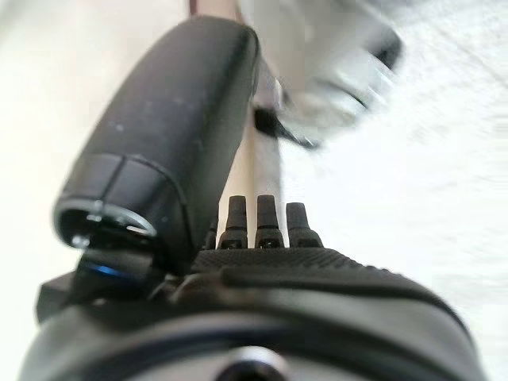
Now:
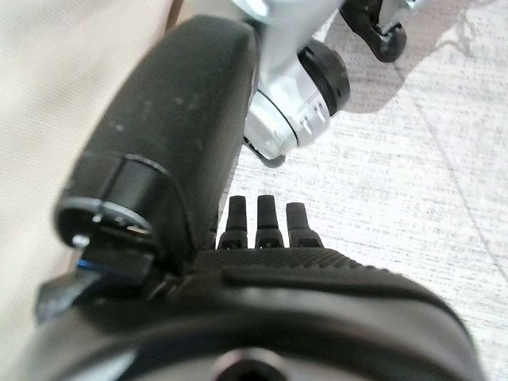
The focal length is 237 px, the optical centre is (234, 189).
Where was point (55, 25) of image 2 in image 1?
[94, 95]
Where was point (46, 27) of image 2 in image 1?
[88, 100]
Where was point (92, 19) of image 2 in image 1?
[118, 78]
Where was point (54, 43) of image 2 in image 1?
[98, 111]
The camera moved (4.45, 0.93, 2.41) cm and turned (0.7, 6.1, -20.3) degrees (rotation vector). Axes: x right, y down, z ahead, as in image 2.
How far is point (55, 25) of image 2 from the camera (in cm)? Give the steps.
Same point in image 1: (94, 95)
Lens distortion: small
Corrected for the turn = (94, 95) rotated by (-0.7, -6.1, 20.3) degrees = (104, 43)
Disparity in x = 104 - 55 = 49 px
Pixels from centre = 104 - 234 = -130 px
Depth = (focal length × move right - pixels from centre × move ahead) / disparity = (237 × 4.45 - (-130) × 2.41) / 49 = (1054.65 - (-313.3)) / 49 = 1367.95 / 49 = 27.9 cm
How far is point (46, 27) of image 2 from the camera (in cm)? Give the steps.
Same point in image 1: (88, 100)
Lens distortion: small
Corrected for the turn = (88, 100) rotated by (-0.7, -6.1, 20.3) degrees = (96, 45)
Disparity in x = 96 - 46 = 50 px
Pixels from centre = 96 - 234 = -138 px
Depth = (focal length × move right - pixels from centre × move ahead) / disparity = (237 × 4.45 - (-138) × 2.41) / 50 = (1054.65 - (-332.58)) / 50 = 1387.23 / 50 = 27.7 cm
